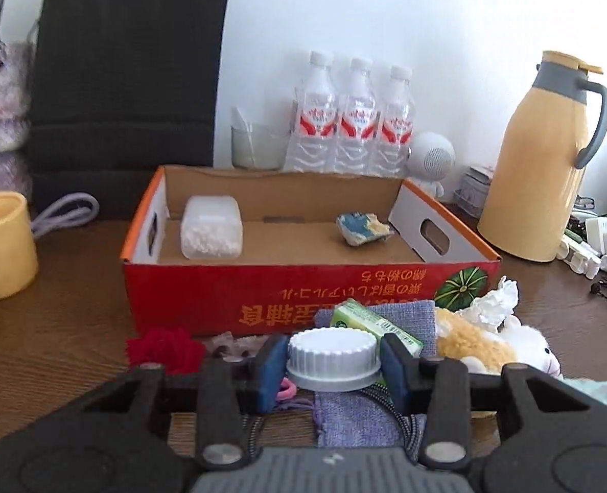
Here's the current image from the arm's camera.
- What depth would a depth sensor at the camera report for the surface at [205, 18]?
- Approx. 37.4 cm.
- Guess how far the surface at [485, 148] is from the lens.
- Approx. 65.2 cm.
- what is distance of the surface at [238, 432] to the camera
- Approx. 6.7 cm.
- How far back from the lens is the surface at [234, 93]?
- Approx. 53.3 cm.
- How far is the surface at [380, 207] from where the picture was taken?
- Approx. 53.4 cm.
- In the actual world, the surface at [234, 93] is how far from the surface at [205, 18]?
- Approx. 16.2 cm.
